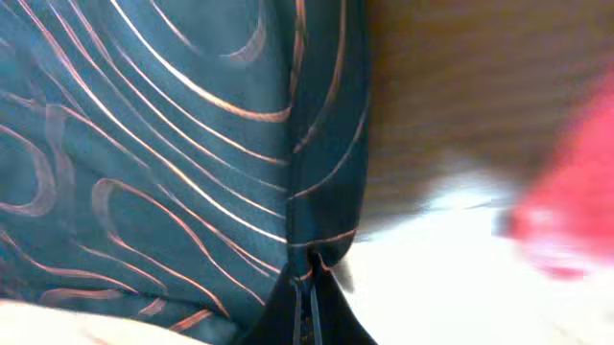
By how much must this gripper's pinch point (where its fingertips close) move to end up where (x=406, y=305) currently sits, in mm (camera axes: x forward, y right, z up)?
(-1, 31, -6)

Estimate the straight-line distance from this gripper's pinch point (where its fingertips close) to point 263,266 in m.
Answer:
0.025

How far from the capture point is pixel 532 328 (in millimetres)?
82

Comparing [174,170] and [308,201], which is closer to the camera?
[308,201]

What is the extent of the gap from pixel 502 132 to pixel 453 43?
0.071 feet

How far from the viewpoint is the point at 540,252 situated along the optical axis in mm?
73

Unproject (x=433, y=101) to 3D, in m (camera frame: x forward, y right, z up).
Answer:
(0.068, 0.028, 0.015)

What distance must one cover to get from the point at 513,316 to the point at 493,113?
0.187ft

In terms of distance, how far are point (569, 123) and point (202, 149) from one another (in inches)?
3.96

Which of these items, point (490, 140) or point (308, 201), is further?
point (308, 201)

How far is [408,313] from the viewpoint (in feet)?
0.313

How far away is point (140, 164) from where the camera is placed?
0.124 metres

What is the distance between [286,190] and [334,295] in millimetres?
37

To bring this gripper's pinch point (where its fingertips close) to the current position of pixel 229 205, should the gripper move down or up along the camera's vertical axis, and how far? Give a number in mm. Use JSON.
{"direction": "up", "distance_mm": 22}

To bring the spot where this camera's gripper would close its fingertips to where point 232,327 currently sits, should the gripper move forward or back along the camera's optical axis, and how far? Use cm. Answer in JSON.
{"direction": "forward", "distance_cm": 4.3}

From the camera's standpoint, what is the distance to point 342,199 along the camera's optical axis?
88 millimetres

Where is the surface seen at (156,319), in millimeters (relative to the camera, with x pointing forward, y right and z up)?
(159, -76, -77)

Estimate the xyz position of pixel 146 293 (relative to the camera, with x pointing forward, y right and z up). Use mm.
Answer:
(158, -81, -63)

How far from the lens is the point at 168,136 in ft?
0.373

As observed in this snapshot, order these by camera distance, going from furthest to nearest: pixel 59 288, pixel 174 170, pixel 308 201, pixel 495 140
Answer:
pixel 59 288 > pixel 174 170 > pixel 308 201 > pixel 495 140

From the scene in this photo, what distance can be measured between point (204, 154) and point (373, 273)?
69 millimetres

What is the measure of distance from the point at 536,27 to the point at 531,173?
0.030m

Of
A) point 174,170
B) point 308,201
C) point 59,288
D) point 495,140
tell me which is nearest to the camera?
point 495,140

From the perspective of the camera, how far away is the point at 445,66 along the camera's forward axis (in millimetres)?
64

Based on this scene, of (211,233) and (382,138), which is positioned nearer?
(382,138)

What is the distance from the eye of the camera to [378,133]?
76 millimetres

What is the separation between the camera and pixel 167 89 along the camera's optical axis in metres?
0.106
